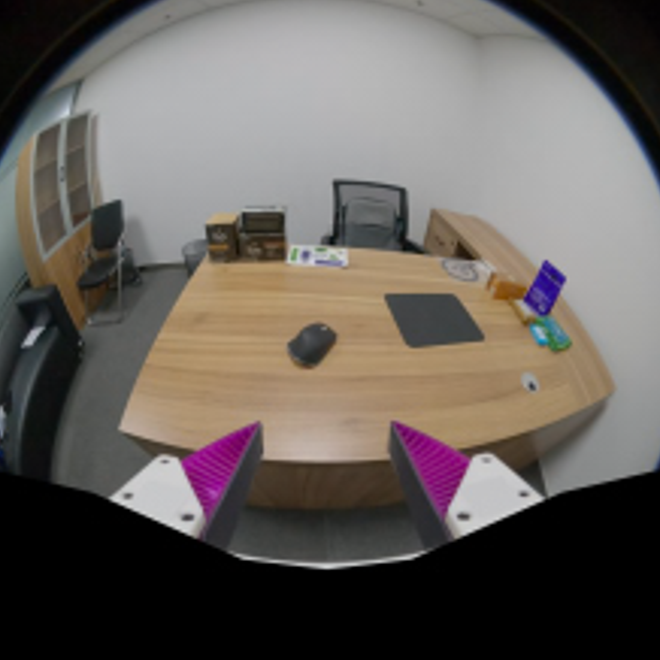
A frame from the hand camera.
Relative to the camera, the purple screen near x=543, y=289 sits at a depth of 732 millimetres.
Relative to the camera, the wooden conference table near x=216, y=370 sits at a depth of 507 millimetres.
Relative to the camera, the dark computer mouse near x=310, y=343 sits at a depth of 529 millimetres.
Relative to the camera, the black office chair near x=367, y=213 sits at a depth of 1232 millimetres.
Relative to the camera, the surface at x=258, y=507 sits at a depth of 868 millimetres.
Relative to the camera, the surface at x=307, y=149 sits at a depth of 1554 millimetres.
